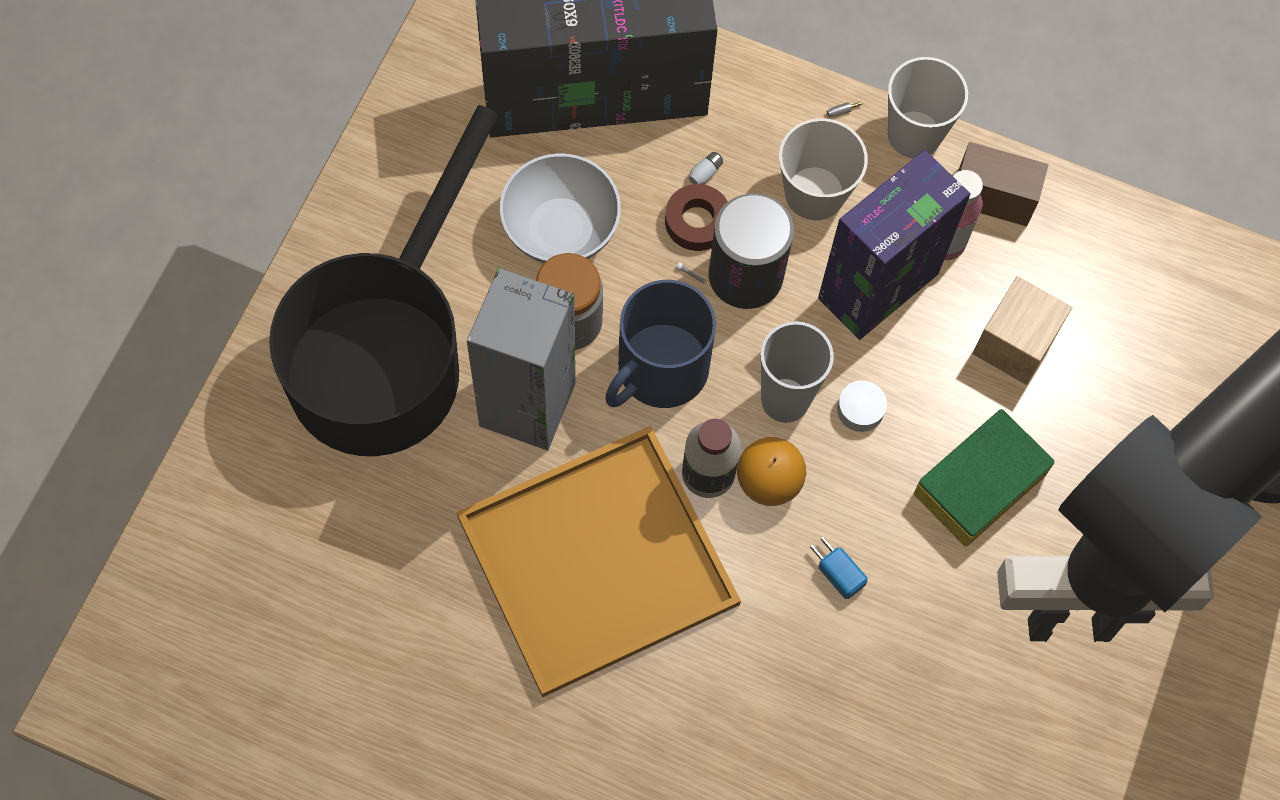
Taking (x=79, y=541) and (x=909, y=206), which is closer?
(x=909, y=206)

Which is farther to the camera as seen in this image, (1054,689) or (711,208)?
(711,208)

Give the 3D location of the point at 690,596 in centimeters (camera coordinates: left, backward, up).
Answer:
(-4.7, -180.3, -18.1)

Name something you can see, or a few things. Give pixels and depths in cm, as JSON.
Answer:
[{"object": "block", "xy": [1021, 330], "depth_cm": 184.3}]

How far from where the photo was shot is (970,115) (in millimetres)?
2766

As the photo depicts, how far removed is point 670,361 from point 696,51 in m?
0.297

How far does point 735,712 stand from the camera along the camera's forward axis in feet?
5.801

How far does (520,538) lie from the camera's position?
71.60 inches

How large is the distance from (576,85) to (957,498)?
540 millimetres

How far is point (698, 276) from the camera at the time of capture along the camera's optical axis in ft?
6.287

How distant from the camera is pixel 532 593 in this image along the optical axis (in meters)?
1.800

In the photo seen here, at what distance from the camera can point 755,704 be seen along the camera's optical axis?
69.73 inches

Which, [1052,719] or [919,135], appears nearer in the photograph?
[1052,719]

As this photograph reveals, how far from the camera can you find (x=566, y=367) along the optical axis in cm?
178.4

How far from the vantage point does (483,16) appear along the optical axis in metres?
1.832

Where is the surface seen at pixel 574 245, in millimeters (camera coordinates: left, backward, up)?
(65, -1927, 152)

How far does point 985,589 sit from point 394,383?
23.24 inches

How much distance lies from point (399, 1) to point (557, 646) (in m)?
1.328
